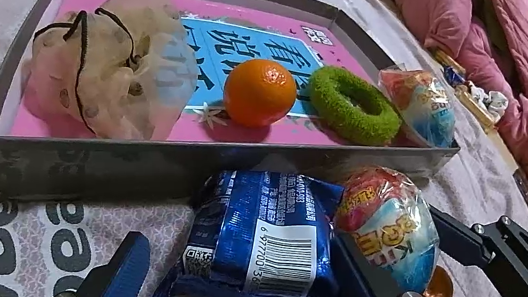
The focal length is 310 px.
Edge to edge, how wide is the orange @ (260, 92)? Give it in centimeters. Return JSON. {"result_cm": 3.9}
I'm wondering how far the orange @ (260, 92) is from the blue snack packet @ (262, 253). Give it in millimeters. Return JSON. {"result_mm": 82}
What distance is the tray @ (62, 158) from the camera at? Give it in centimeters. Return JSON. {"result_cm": 9.6}
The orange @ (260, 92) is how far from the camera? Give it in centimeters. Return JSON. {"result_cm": 14.9}
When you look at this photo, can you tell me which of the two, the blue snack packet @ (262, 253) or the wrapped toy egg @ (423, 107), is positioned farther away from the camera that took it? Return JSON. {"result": "wrapped toy egg"}
